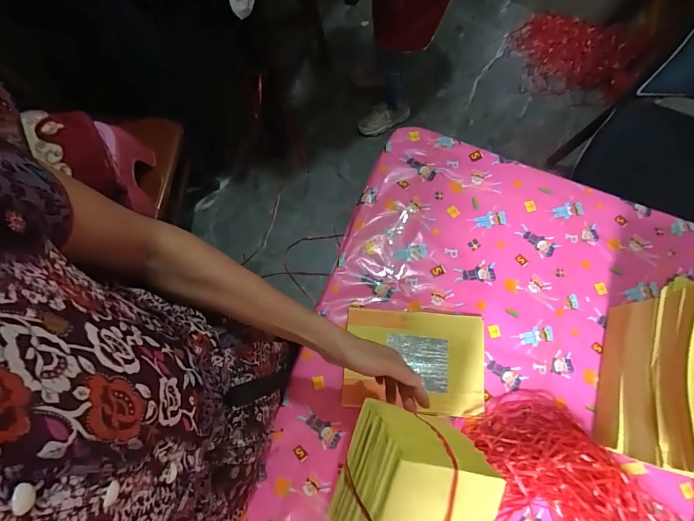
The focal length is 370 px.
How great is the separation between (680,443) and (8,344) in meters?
0.65

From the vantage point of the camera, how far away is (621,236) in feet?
2.25

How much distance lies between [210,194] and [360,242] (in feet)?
3.34

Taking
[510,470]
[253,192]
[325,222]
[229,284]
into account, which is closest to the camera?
[229,284]

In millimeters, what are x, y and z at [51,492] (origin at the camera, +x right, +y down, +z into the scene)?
(-146, 115, 184)

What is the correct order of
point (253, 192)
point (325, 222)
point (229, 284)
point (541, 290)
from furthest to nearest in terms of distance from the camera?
point (325, 222), point (253, 192), point (541, 290), point (229, 284)

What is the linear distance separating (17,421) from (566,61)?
197.8cm

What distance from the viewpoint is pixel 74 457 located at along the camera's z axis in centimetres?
18.9

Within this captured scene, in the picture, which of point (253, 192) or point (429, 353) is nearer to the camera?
point (429, 353)

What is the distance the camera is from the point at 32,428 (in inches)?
6.95

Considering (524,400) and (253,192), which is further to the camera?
(253,192)

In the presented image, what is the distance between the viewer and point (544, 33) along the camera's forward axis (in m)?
1.60

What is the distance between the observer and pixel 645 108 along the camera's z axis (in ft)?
3.48

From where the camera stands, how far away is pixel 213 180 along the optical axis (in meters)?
1.51

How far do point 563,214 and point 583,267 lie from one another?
104mm

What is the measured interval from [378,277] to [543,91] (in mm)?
1425

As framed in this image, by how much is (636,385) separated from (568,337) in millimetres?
117

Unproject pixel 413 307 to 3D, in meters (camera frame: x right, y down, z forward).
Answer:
(0.117, 0.082, 0.651)

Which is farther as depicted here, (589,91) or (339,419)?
(589,91)

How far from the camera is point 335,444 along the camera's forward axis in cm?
58.6

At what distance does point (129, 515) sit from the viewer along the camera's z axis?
0.752 ft

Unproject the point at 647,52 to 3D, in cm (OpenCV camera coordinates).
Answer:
(120.6, -83.6, 149.6)

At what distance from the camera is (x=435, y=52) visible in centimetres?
178.5
